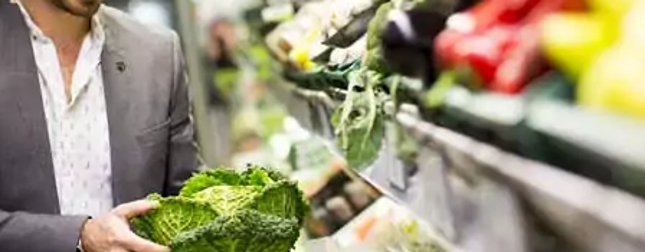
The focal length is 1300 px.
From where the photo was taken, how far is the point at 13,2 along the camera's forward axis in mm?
2695

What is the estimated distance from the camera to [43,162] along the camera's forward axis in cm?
264

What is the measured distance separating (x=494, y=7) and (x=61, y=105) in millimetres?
1521

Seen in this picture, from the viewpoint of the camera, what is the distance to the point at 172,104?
285 centimetres

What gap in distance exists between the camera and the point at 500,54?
1.24 m

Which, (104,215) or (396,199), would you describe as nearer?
(396,199)

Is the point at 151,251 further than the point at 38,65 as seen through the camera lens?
No

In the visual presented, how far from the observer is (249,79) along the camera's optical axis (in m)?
6.51

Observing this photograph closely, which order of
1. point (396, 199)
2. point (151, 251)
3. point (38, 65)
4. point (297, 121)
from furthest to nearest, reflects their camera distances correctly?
point (297, 121) → point (38, 65) → point (151, 251) → point (396, 199)

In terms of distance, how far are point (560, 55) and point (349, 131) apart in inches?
36.6

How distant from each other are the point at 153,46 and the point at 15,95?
0.35 m

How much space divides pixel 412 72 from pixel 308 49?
163 centimetres

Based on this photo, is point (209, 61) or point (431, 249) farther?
point (209, 61)

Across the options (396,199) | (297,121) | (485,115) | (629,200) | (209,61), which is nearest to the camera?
(629,200)

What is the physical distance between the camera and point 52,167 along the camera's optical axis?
2650 mm

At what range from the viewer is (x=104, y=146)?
2.70 metres

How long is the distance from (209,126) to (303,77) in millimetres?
3125

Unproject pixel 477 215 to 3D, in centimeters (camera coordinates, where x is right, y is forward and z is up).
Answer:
(16, 134, -9)

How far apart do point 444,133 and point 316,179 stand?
2387 millimetres

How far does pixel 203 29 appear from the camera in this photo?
7880 millimetres

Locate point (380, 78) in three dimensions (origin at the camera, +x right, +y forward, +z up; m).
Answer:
(0.08, 1.87, 0.07)

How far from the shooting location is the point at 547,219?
105 cm

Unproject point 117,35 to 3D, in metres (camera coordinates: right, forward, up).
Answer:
(-0.44, 2.79, 0.20)
